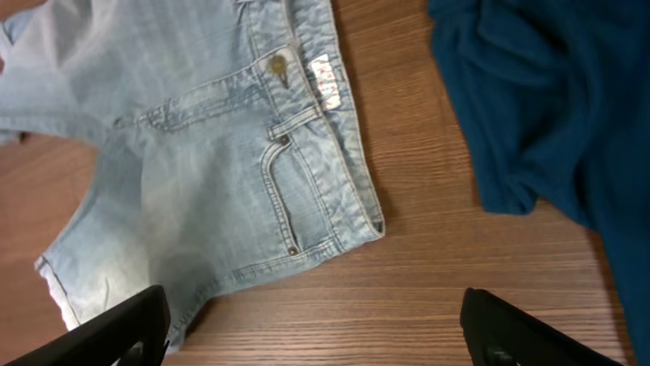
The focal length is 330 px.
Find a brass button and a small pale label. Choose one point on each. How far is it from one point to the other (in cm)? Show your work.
Brass button: at (276, 66), depth: about 32.9 cm
Small pale label: at (327, 86), depth: about 31.3 cm
Gap in the image plane: about 5.7 cm
Depth gap = 32.9 - 31.3 = 1.6 cm
Straight-line distance = sqrt(gap in the image plane^2 + depth gap^2) = sqrt(5.7^2 + 1.6^2) = 5.9 cm
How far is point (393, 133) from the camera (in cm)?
29.7
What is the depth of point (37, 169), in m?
0.47
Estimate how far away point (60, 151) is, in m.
0.45
